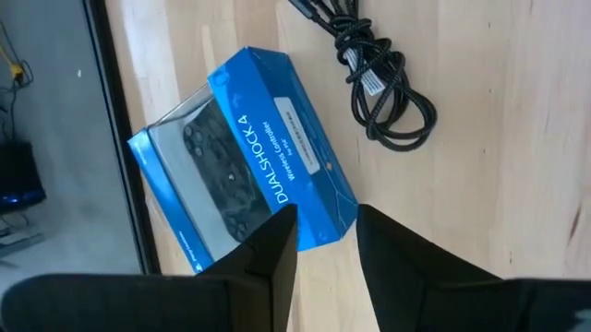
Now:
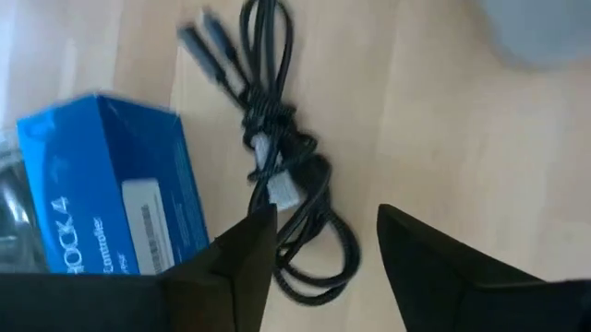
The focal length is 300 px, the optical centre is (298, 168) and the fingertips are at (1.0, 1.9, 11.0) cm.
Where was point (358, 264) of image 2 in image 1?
[436, 119]
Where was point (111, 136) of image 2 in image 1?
[260, 72]
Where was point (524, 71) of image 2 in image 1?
out of view
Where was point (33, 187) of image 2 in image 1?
[226, 113]
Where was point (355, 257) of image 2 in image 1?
[433, 115]
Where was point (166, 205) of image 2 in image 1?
[297, 112]
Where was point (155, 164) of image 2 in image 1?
[285, 86]
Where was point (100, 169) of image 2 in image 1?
[260, 93]
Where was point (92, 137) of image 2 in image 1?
[251, 75]
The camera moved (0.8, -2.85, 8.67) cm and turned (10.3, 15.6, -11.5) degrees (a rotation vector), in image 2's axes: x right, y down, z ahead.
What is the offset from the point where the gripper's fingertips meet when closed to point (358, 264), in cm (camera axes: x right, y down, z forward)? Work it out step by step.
Match in image 1: (436, 119)
Lens distortion: small
With the camera's turn undone = (436, 119) rotated by (-10.3, -15.6, 11.5) degrees = (347, 193)
Parallax in y = 193 - 264 = -71 px
Pixels from centre = 193 - 168 = 25 px
Depth = (focal length · move down - pixels from centre · move ahead) / parallax = (300 · (-2.85) - 25 · 8.67) / (-71) = (-855 - 216.75) / (-71) = -1071.75 / (-71) = 15.1 cm
Right of the camera = (x - centre x) · depth / focal length = (358 - 298) · 15.1 / 300 = 3.0 cm
Down from the camera = (y - centre y) · depth / focal length = (264 - 168) · 15.1 / 300 = 4.8 cm
From the fingertips = (right, down, depth) - fingertips = (3.0, 4.8, 15.1) - (1.0, 1.9, 11.0) = (2.0, 2.9, 4.1) cm
If I closed now, would that point be between the fingertips? no
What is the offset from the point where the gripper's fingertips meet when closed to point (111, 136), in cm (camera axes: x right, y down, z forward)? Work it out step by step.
Match in image 1: (260, 72)
Lens distortion: small
With the camera's turn undone = (260, 72) rotated by (-10.3, -15.6, 11.5) degrees = (192, 111)
Parallax in x = 192 - 111 = 81 px
Pixels from centre = 192 - 298 = -106 px
Depth = (focal length · move right - pixels from centre · move ahead) / parallax = (300 · 0.8 - (-106) · 8.67) / 81 = (240 - (-919.02)) / 81 = 1159.02 / 81 = 14.3 cm
Right of the camera = (x - centre x) · depth / focal length = (111 - 298) · 14.3 / 300 = -8.9 cm
Down from the camera = (y - centre y) · depth / focal length = (136 - 168) · 14.3 / 300 = -1.5 cm
From the fingertips = (right, down, depth) - fingertips = (-8.9, -1.5, 14.3) - (1.0, 1.9, 11.0) = (-9.9, -3.4, 3.3) cm
If I closed now, would that point be between the fingertips? no
